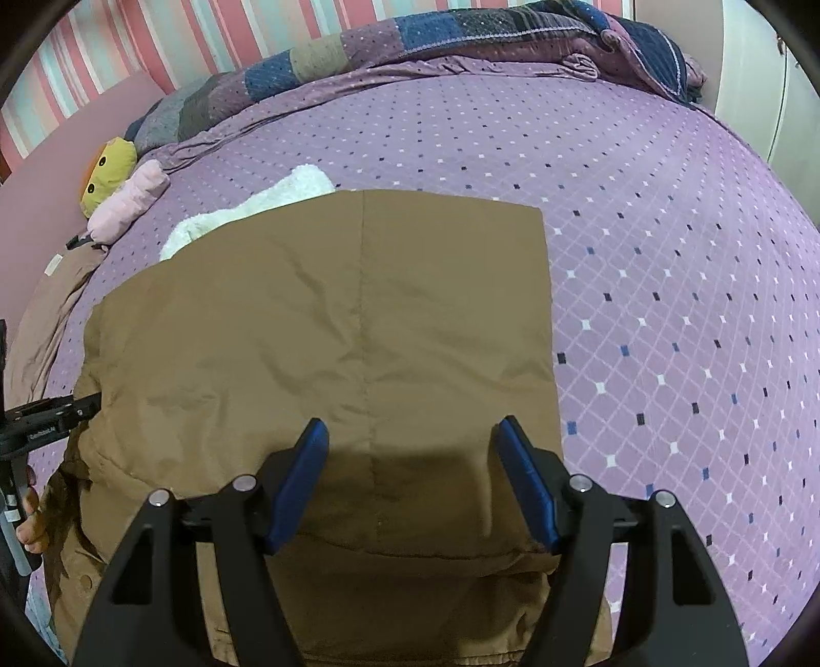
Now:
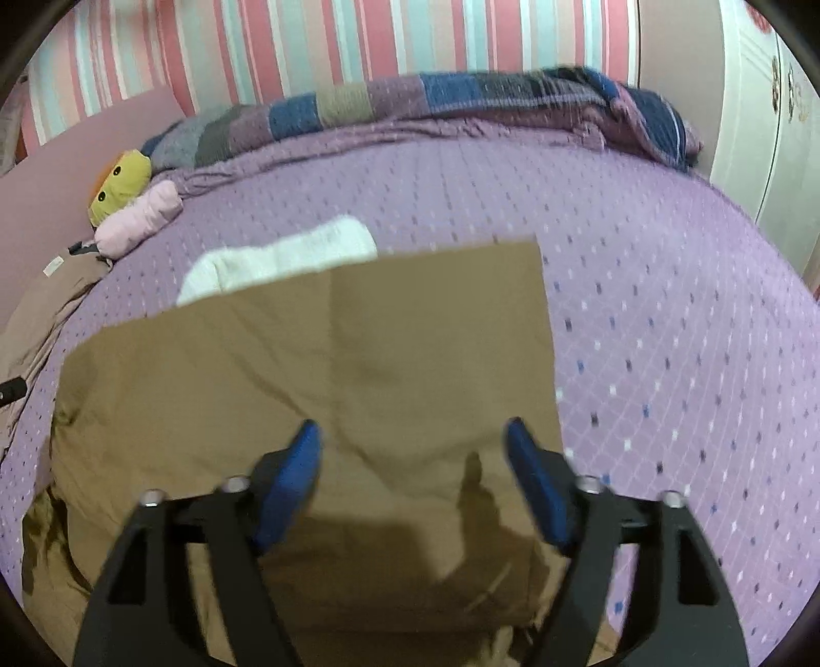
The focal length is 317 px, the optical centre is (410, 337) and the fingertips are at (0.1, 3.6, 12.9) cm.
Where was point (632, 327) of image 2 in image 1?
[614, 255]
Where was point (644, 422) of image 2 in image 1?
[623, 363]
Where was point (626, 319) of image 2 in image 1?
[608, 246]
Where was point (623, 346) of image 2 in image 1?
[603, 277]
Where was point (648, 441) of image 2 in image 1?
[627, 384]
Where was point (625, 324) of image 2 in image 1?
[607, 252]
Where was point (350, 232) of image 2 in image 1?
[308, 179]
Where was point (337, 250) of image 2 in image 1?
[291, 197]
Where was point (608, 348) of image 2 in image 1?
[583, 279]
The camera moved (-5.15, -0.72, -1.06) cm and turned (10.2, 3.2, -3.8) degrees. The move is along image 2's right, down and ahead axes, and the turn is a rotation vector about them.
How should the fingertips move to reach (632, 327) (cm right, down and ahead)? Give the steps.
Match in image 1: (614, 255)
Lens distortion: too large to triangulate
Depth ≈ 26.1 cm
Right of the camera ≈ 22.2 cm
Down from the camera ≈ -1.1 cm
From the fingertips = (right, down, depth) − fingertips = (22.2, -1.1, 26.1) − (0.1, 3.6, 12.9) = (22.1, -4.7, 13.2) cm
Would closing now pinch that exact spot? no
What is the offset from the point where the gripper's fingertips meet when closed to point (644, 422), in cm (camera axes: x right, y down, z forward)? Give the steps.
Match in image 1: (623, 363)
Lens distortion: too large to triangulate
Depth ≈ 19.6 cm
Right of the camera ≈ 18.7 cm
Down from the camera ≈ 6.8 cm
From the fingertips = (right, down, depth) − fingertips = (18.7, 6.8, 19.6) − (0.1, 3.6, 12.9) = (18.6, 3.2, 6.7) cm
Would closing now pinch that exact spot? no
